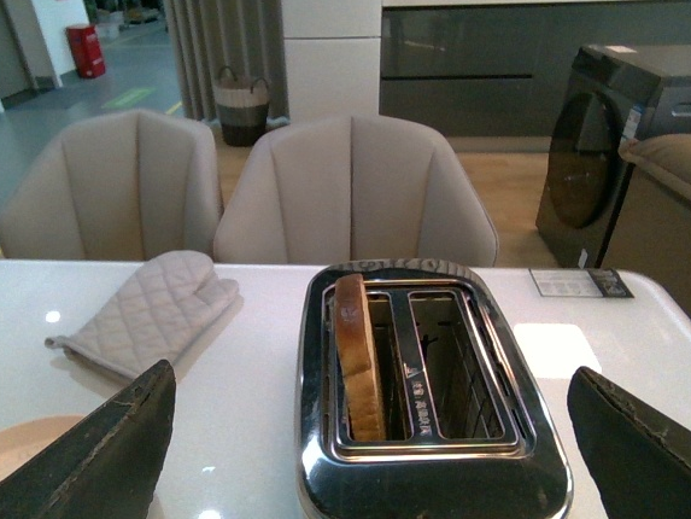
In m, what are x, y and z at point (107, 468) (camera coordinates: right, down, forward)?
(-0.037, 0.032, 0.071)

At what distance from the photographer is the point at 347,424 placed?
27.6cm

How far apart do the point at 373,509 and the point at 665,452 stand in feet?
0.61

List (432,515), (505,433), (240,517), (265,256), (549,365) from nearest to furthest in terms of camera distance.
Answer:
(432,515) < (505,433) < (240,517) < (549,365) < (265,256)

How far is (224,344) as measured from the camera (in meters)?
0.60

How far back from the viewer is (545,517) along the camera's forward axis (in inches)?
8.99

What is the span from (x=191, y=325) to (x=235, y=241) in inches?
9.90

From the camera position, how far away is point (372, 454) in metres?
0.26

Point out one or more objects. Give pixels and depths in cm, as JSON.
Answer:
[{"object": "bread", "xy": [359, 354], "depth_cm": 28.1}, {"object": "toaster", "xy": [428, 460], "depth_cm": 25.3}]

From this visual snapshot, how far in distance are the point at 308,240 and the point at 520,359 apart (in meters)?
0.63

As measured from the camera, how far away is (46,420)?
17.95 inches

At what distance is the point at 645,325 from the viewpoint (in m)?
0.65

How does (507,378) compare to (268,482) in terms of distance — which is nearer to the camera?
(507,378)

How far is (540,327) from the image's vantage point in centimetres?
64.3

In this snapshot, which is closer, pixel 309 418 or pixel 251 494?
pixel 309 418

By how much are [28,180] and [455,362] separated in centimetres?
89.4

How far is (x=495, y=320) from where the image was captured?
0.36 m

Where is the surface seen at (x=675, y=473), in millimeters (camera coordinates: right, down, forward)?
(50, 33, 73)
